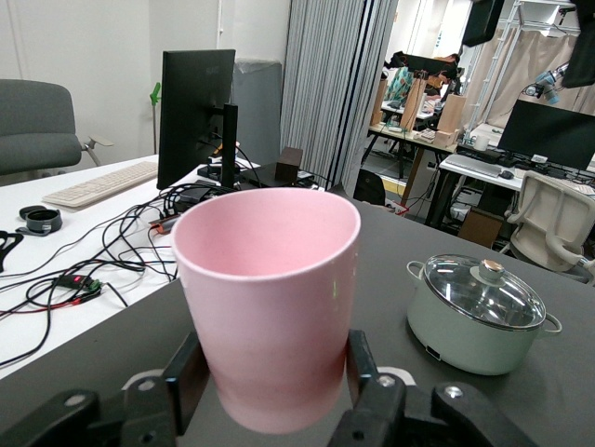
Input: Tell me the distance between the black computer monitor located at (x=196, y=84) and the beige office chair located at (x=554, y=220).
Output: about 71.4 inches
